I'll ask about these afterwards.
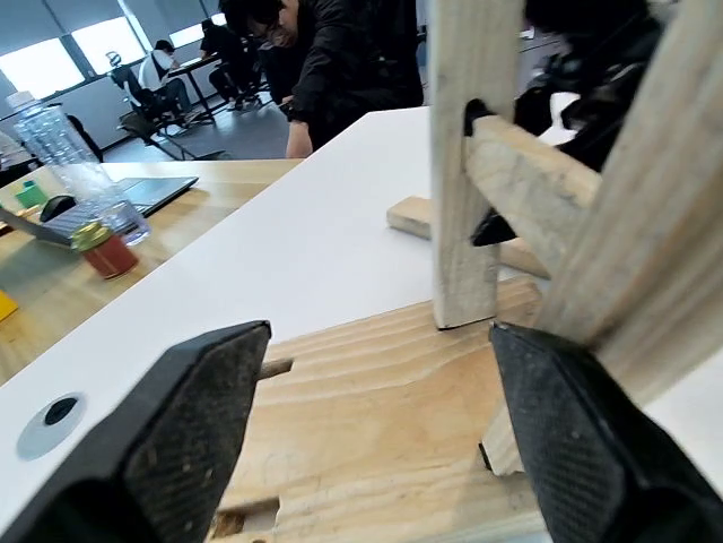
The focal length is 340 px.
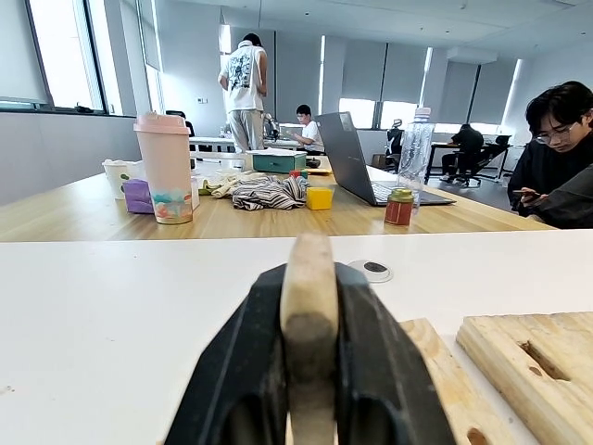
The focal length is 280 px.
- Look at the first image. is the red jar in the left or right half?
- Left
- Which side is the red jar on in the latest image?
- Right
